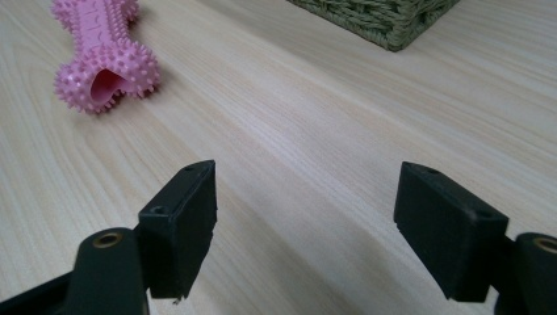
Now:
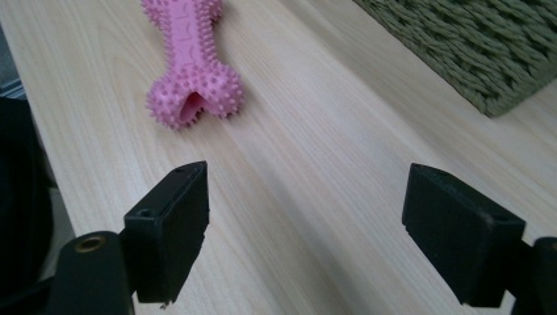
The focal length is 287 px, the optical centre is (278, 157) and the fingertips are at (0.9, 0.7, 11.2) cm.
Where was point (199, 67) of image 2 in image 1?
[107, 47]
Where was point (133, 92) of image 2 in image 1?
[49, 94]
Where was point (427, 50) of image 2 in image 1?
[327, 8]
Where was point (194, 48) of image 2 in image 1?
[102, 33]
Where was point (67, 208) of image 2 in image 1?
out of view
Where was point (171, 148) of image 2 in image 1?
[89, 135]
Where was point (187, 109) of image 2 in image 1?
[100, 90]
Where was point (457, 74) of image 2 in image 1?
[356, 19]
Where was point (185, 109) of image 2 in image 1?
[98, 89]
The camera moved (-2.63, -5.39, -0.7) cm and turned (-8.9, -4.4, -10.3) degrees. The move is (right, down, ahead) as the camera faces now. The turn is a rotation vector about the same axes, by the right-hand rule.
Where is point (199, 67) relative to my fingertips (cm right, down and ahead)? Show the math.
Same point in image 1: (107, 47)
Lens distortion: small
With the camera's turn undone = (107, 47) rotated by (8.9, 4.4, 10.3) degrees = (150, -31)
Parallax in y = -31 − 67 = -98 px
Pixels from centre = -31 − 157 = -188 px
Depth = (focal length × move down − pixels from centre × move ahead) / parallax = (287 × (-5.39) − (-188) × (-0.7)) / (-98) = (-1546.93 − 131.6) / (-98) = -1678.53 / (-98) = 17.1 cm
Right of the camera = (x − centre x) × depth / focal length = (199 − 278) × 17.1 / 287 = -4.7 cm
Down from the camera = (y − centre y) × depth / focal length = (67 − 157) × 17.1 / 287 = -5.4 cm
Offset = (right, down, depth) − fingertips = (-4.7, -5.4, 17.1) − (0.9, 0.7, 11.2) = (-5.6, -6.1, 5.9) cm
Between the fingers? no
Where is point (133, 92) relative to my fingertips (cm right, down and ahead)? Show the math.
Same point in image 1: (49, 94)
Lens distortion: small
With the camera's turn undone = (49, 94) rotated by (8.9, 4.4, 10.3) degrees = (90, 11)
Parallax in y = 11 − 92 = -81 px
Pixels from centre = 11 − 157 = -146 px
Depth = (focal length × move down − pixels from centre × move ahead) / parallax = (287 × (-5.39) − (-146) × (-0.7)) / (-81) = (-1546.93 − 102.2) / (-81) = -1649.13 / (-81) = 20.4 cm
Right of the camera = (x − centre x) × depth / focal length = (133 − 278) × 20.4 / 287 = -10.3 cm
Down from the camera = (y − centre y) × depth / focal length = (92 − 157) × 20.4 / 287 = -4.6 cm
Offset = (right, down, depth) − fingertips = (-10.3, -4.6, 20.4) − (0.9, 0.7, 11.2) = (-11.2, -5.3, 9.2) cm
Between the fingers? no
